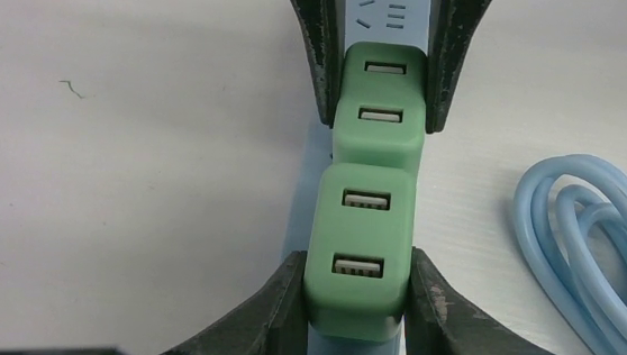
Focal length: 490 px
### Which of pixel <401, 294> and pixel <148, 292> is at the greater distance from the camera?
pixel <148, 292>

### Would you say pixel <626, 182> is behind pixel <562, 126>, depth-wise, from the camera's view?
nope

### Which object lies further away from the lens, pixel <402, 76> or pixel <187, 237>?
pixel <187, 237>

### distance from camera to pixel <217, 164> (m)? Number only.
0.221

